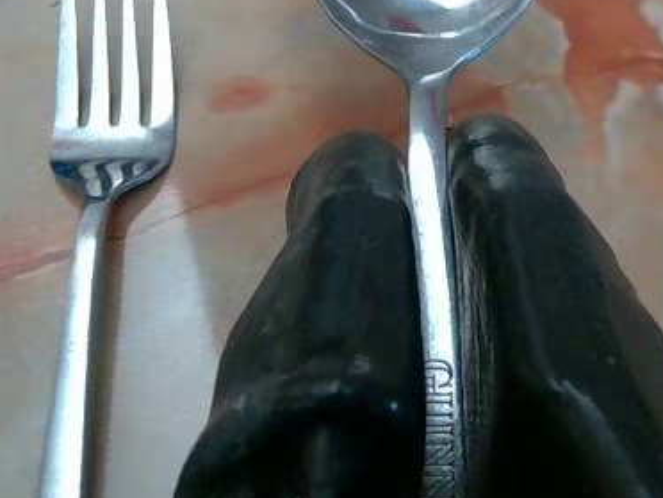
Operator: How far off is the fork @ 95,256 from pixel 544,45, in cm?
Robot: 11.7 centimeters or so.
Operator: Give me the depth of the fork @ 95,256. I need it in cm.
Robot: Estimated at 11.9 centimeters.
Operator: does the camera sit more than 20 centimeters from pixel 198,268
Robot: no
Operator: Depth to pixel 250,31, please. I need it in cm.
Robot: 15.9 centimeters, roughly.
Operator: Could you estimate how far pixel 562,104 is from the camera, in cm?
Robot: 15.8 centimeters or so.
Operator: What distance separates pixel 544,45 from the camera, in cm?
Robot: The camera is 17.2 centimeters from pixel 544,45.
